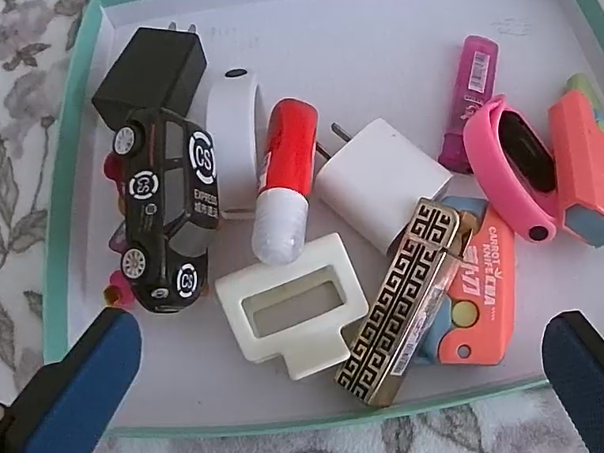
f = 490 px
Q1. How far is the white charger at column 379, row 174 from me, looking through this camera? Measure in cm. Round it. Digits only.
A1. 20

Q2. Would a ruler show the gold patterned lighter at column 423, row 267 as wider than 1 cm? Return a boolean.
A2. True

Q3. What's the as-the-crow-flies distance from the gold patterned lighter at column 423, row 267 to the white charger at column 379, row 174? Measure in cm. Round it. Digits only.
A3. 4

